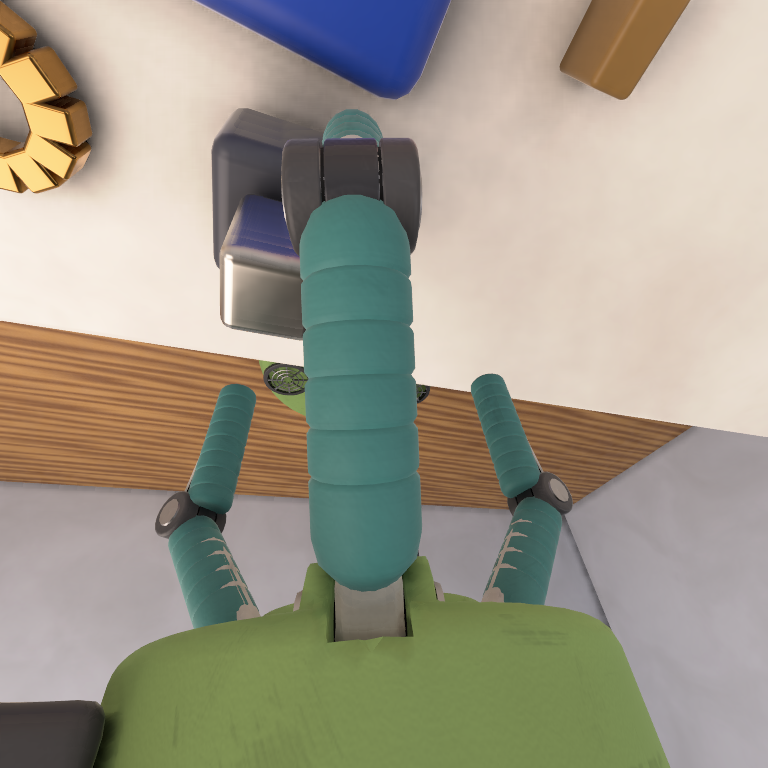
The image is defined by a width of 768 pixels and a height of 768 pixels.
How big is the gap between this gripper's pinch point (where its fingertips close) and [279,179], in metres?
0.07

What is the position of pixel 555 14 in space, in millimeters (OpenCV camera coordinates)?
(74, -159, 161)

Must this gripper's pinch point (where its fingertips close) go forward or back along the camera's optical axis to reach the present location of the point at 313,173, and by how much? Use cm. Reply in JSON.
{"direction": "back", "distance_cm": 8.9}

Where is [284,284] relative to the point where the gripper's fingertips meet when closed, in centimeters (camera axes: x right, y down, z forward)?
(-2.5, -1.4, -0.9)

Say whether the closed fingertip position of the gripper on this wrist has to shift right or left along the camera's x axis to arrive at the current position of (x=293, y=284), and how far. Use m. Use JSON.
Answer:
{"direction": "left", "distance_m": 0.022}

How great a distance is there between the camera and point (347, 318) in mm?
41

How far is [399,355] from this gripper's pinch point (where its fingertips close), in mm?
91

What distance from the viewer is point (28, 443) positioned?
159.7 cm

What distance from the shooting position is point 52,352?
124.4 cm

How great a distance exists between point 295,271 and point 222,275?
0.02 m

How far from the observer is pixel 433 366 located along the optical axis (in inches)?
12.61

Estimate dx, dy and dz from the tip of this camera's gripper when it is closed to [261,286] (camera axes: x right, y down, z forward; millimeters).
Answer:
(-32, -13, -9)

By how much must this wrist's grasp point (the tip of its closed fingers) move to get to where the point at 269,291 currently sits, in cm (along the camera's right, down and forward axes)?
(-3.0, -1.2, -0.8)

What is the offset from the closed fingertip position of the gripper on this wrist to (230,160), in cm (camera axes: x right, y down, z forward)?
(-4.9, -6.4, 0.7)

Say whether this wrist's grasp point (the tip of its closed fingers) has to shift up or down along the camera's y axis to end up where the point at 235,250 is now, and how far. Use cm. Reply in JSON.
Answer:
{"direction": "up", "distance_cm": 2.2}

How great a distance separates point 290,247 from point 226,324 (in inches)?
1.42

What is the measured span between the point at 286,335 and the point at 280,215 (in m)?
0.04

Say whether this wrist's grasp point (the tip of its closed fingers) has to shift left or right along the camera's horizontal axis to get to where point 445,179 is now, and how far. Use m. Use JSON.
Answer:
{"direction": "right", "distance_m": 0.042}

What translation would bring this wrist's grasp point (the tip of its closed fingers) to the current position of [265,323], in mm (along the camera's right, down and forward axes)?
(-34, -3, 2)

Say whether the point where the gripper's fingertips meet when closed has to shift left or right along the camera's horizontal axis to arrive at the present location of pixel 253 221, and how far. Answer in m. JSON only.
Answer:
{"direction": "left", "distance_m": 0.036}
